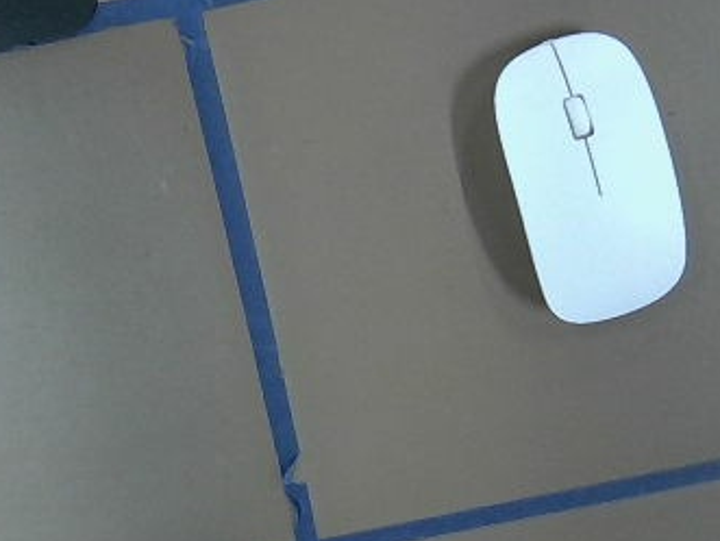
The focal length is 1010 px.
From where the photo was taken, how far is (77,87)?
1.111 ft

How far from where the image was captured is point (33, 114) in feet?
1.115

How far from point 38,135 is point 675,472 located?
27.5 centimetres

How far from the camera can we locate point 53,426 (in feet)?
1.235

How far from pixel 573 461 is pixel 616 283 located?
77 mm

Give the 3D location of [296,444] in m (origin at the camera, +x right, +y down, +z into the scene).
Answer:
(-0.024, 0.067, 0.388)

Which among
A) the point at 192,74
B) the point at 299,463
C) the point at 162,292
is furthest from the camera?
the point at 299,463

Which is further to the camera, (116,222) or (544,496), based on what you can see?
(544,496)

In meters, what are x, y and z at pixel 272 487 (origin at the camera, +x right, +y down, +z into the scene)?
(-0.034, 0.084, 0.394)

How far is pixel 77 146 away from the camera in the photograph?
13.58 inches

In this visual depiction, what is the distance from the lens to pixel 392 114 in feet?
1.155

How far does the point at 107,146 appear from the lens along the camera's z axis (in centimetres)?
34.6

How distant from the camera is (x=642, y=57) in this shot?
0.355 meters

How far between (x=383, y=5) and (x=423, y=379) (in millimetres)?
138

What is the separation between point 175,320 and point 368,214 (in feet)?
0.265

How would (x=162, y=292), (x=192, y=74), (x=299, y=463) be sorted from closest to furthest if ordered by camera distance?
(x=192, y=74), (x=162, y=292), (x=299, y=463)

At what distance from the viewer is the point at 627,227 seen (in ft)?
1.197

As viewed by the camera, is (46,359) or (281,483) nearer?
(46,359)

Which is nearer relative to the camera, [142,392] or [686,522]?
[142,392]

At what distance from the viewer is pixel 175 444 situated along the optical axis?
383 millimetres

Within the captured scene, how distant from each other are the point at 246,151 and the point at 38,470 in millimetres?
148

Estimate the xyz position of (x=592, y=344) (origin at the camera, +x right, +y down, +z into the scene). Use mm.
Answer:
(87, 28, 389)
